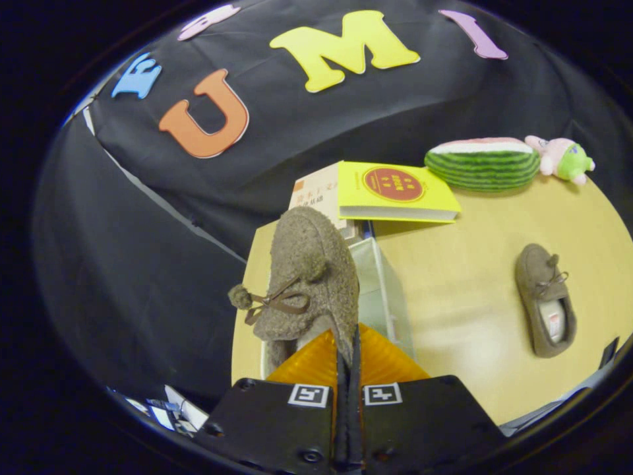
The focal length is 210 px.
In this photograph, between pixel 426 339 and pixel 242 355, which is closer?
pixel 426 339

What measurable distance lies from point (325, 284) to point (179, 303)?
823 millimetres

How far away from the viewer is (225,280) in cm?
91.8

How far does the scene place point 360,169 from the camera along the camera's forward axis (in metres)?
0.458

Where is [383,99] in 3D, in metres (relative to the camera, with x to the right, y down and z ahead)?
(0.169, -0.451, 0.451)

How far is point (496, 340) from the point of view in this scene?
0.209m

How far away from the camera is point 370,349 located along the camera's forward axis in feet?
0.330

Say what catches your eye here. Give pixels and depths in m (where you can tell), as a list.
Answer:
- watermelon-slice plush (483, 162): 0.310 m
- fuzzy grey-brown slipper shoe (309, 284): 0.138 m
- yellow book (395, 191): 0.401 m
- small pink-and-green plush toy (560, 158)
- clear storage box (383, 291)

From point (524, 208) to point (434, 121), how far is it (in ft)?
1.293

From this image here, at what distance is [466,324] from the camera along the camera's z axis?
261 mm

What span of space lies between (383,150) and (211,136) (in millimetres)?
573

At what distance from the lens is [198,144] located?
0.591 metres

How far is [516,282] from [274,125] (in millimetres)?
757

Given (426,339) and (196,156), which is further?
(196,156)

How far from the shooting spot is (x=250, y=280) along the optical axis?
2.110 ft

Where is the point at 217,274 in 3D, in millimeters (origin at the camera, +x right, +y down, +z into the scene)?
(-463, 192, 889)

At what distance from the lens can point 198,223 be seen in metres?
0.911

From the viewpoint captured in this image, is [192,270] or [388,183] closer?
[388,183]
